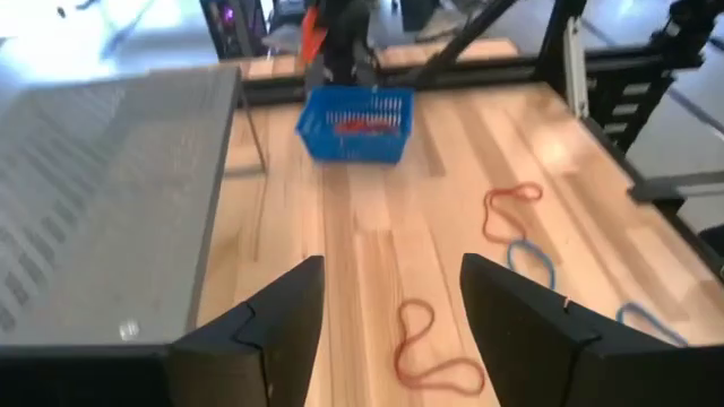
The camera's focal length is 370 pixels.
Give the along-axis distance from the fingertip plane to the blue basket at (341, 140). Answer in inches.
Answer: 15.5
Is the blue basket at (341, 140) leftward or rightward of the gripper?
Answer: left
